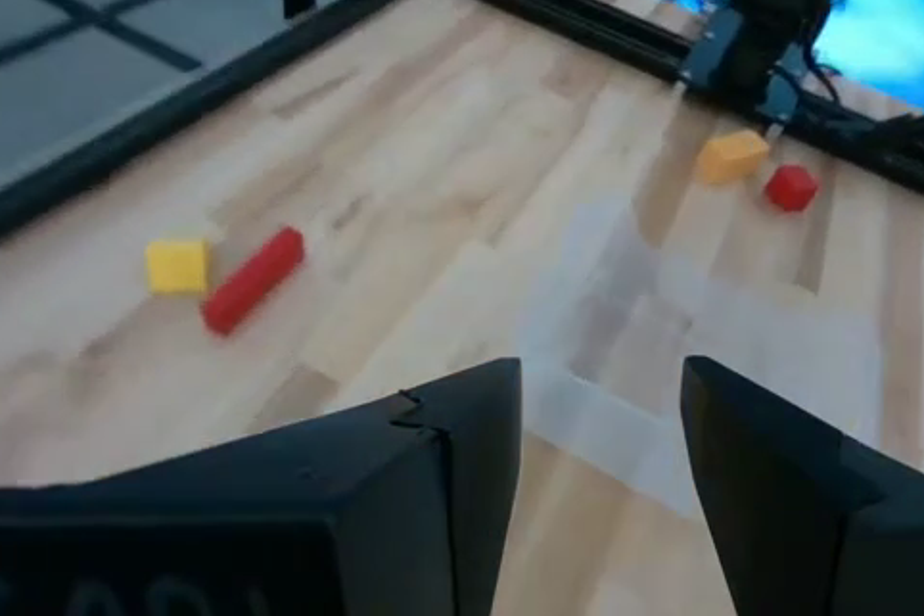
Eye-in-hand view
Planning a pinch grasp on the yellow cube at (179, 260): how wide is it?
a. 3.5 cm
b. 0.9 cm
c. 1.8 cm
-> a. 3.5 cm
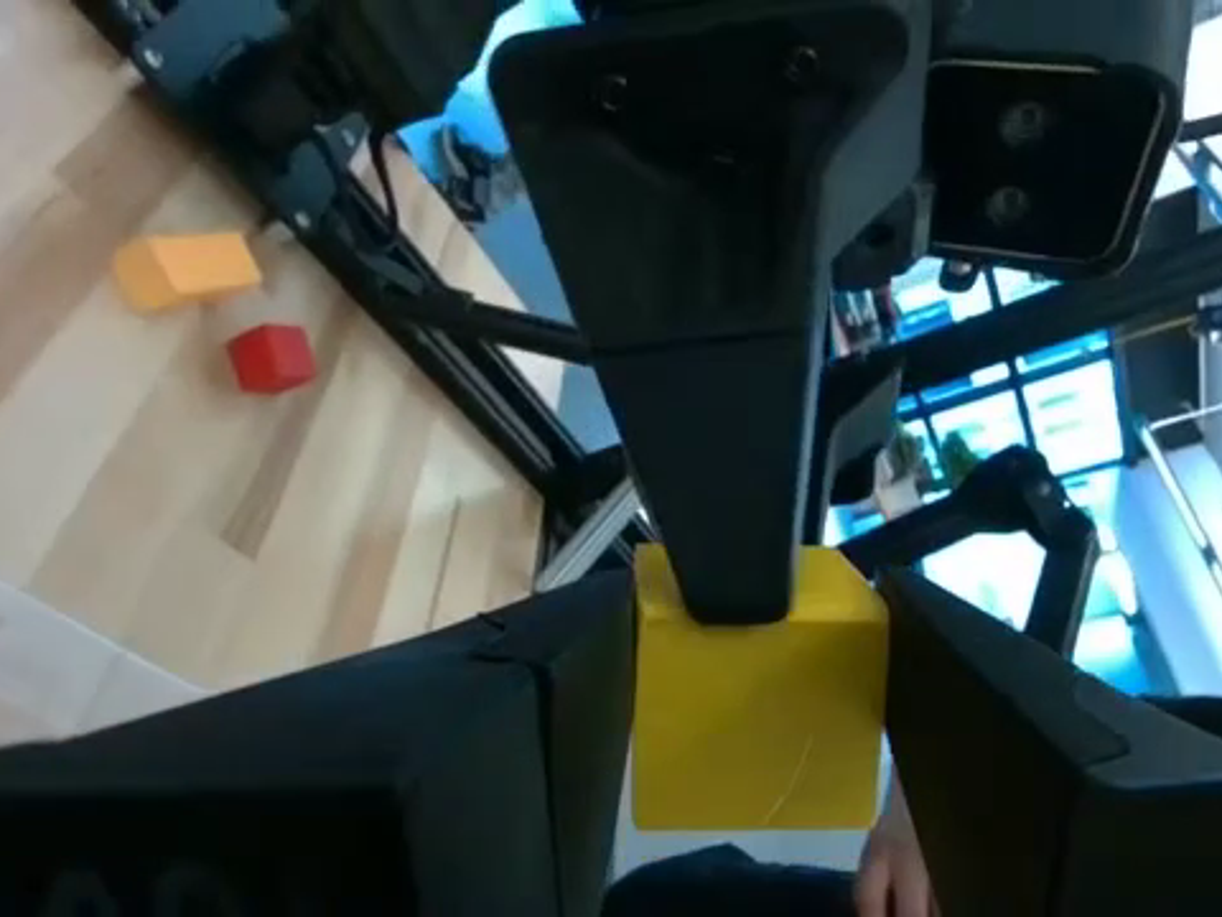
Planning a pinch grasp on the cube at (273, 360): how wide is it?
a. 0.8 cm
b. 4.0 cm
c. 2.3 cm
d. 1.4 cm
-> b. 4.0 cm
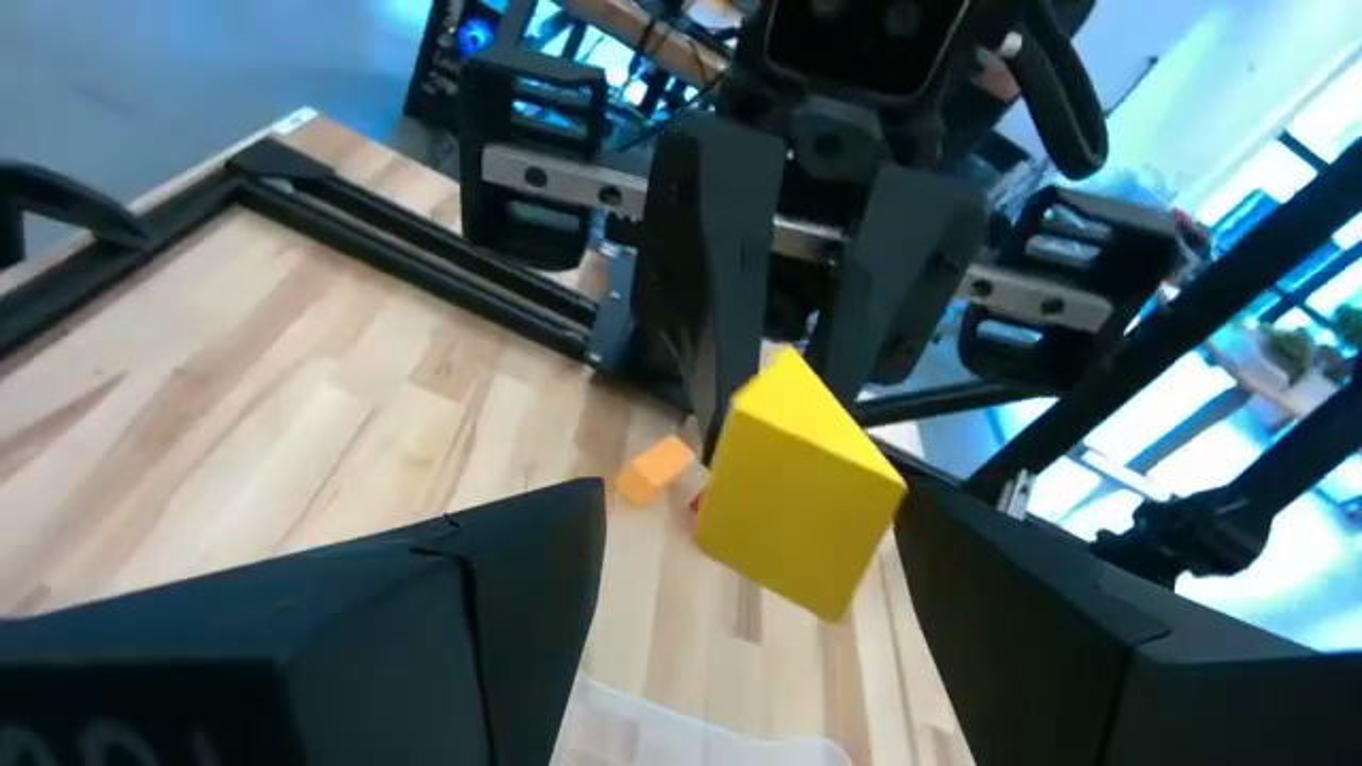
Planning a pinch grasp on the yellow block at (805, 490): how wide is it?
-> 2.9 cm
